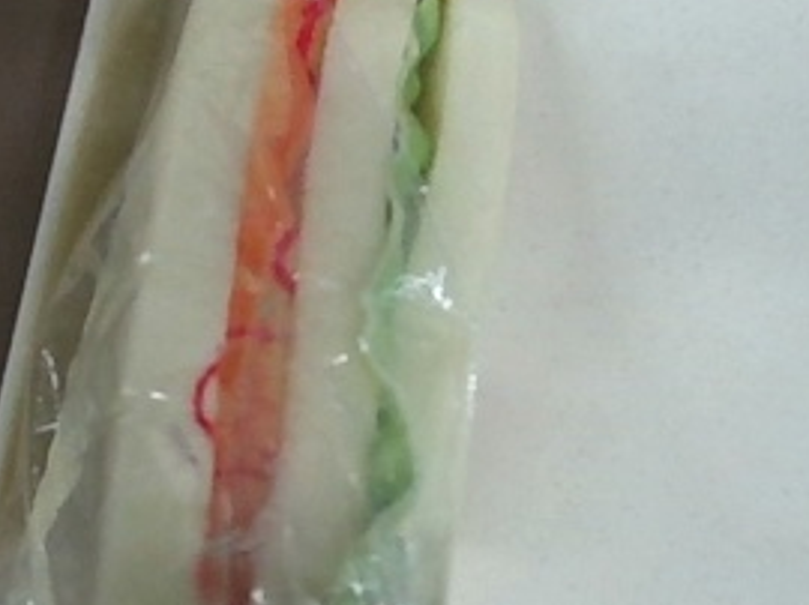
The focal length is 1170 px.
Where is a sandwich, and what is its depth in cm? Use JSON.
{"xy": [247, 489], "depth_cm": 13.4}
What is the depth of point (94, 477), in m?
0.136
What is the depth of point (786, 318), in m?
0.221
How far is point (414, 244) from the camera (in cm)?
14.8
